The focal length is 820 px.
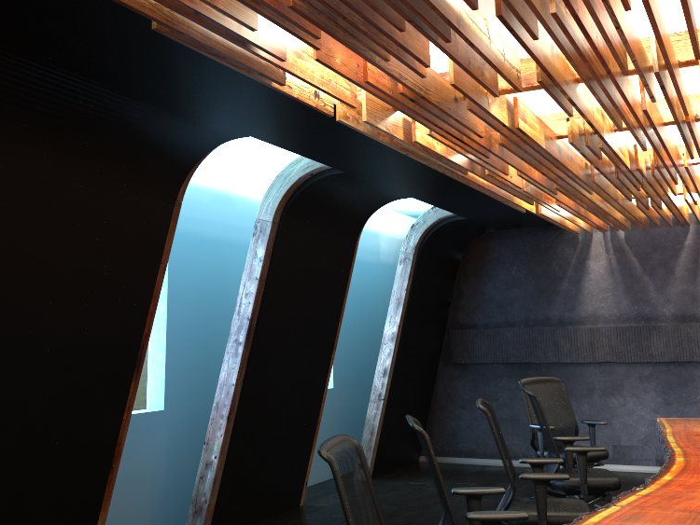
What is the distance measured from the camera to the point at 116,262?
553 centimetres

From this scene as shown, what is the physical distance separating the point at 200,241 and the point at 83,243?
296 cm

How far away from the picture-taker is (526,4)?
10.3 ft

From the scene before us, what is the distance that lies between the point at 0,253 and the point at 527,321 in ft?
25.6

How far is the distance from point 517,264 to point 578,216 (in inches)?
83.1

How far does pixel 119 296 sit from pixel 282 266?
2.03m

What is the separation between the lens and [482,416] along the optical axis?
37.1 ft

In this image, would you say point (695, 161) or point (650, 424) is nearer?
point (695, 161)

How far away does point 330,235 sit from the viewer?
809 centimetres

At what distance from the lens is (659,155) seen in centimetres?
603

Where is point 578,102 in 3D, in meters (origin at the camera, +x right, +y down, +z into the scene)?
(1.32, -0.93, 4.67)

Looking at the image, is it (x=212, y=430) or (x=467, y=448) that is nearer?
(x=212, y=430)

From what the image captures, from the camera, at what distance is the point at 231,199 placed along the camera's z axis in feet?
28.6

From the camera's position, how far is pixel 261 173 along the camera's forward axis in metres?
9.28

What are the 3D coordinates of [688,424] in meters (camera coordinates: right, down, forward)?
(3.07, 1.45, 7.75)

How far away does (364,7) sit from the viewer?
3208 mm

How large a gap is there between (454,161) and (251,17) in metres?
3.00

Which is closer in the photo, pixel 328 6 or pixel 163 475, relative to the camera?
pixel 328 6

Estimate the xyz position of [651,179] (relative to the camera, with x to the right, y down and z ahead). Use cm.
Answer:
(266, -73, 722)

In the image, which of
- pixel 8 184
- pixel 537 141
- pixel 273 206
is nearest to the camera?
pixel 8 184

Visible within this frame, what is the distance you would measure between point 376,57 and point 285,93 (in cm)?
67

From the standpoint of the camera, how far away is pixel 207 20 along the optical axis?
323 cm

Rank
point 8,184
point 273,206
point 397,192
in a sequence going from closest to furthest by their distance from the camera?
point 8,184
point 273,206
point 397,192
